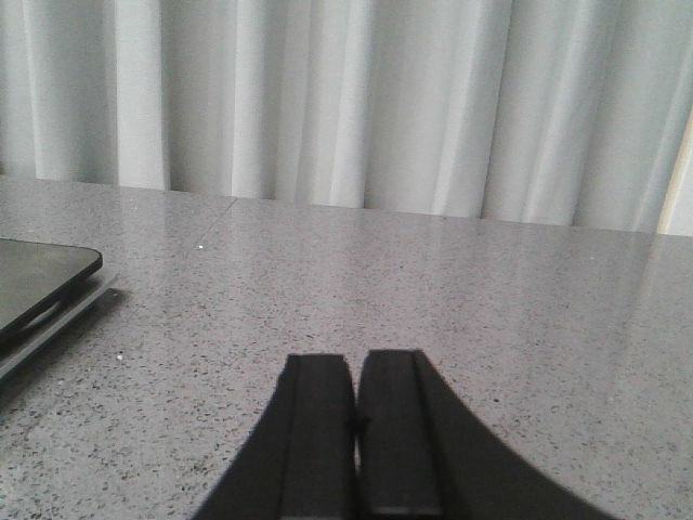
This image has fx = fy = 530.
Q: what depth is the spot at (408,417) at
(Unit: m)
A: The camera is separated from the spot at (408,417) by 0.086 m.
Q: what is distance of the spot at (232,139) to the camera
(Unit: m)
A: From the viewpoint of this photo, the spot at (232,139) is 0.717 m away.
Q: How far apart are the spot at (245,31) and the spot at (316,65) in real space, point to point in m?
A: distance from the spot at (245,31) to the spot at (316,65) is roughly 0.095 m
